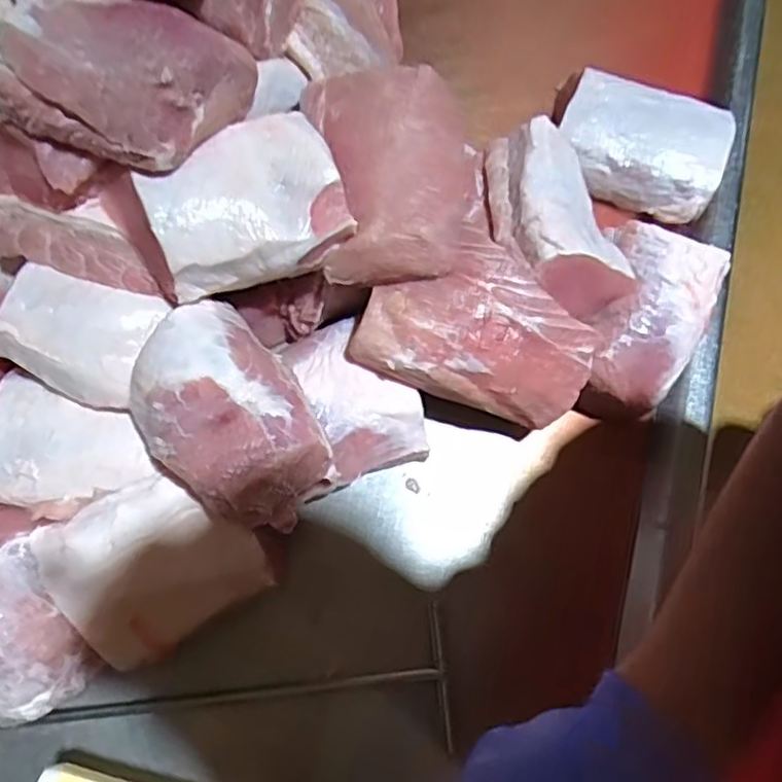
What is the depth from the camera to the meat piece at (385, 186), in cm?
55.3
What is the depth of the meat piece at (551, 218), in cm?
58.2
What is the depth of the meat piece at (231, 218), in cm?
52.5
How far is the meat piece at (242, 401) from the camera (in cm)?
52.2
